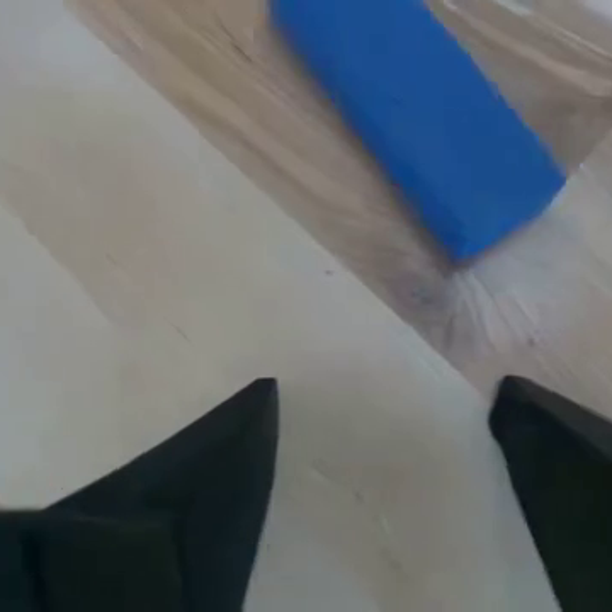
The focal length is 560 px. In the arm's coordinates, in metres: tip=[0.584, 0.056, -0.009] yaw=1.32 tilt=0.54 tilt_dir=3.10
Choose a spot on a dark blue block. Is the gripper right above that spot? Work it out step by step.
Dark blue block: at (410, 109)
Going straight down, the gripper lands at: (395, 404)
Gap right in the picture ≈ 0.004 m
Gap up in the picture ≈ 0.053 m
Picture right, in the arm's axes = (cos(yaw), sin(yaw)) = (cos(1.32), sin(1.32)) = (0.248, 0.969)
Picture up, in the arm's axes = (-sin(yaw), cos(yaw)) = (-0.969, 0.248)
Move = gap right × picture right + gap up × picture up = 0.004 × (0.248, 0.969) + 0.053 × (-0.969, 0.248) = (-0.050, 0.017) m
Target = tip + move = (0.584, 0.056) + (-0.050, 0.017) = (0.534, 0.073) m
Distance to move = √((-0.050)² + 0.017²) = 0.053 m
Lined up (within 0.02 m)? 0.053 ≥ 0.02, so no
